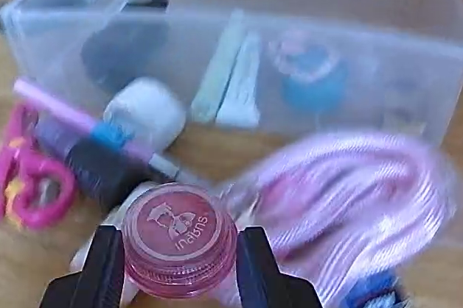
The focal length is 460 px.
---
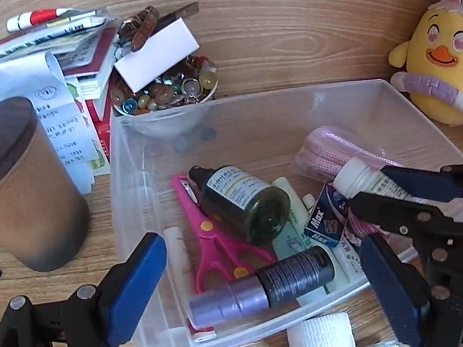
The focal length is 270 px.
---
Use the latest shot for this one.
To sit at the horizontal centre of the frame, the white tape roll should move left.
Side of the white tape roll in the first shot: left.
